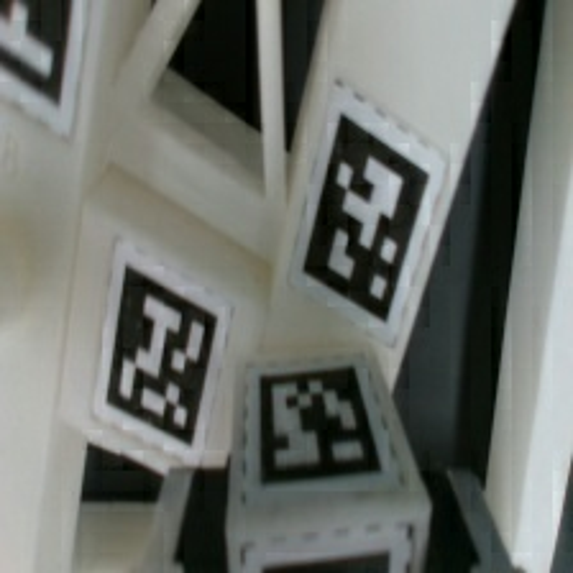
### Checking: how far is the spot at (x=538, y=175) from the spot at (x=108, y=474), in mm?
I'd say 221 millimetres.

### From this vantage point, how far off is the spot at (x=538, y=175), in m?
Around 0.172 metres.

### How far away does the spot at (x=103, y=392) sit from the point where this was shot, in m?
0.092 metres.

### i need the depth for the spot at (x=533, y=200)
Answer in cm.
Somewhere near 17.6 centimetres.

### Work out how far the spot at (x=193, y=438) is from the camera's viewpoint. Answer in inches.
That's 3.7 inches.

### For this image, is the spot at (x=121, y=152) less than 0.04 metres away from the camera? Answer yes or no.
No

